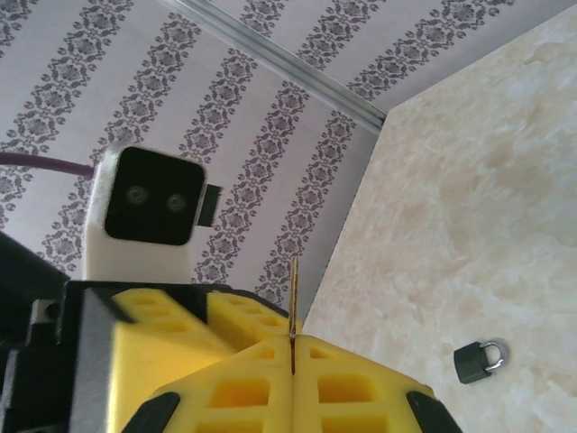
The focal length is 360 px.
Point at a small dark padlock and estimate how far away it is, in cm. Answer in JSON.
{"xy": [471, 363], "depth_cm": 32.9}
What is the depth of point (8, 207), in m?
0.63
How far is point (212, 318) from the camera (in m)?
0.15
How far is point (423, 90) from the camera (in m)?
0.71
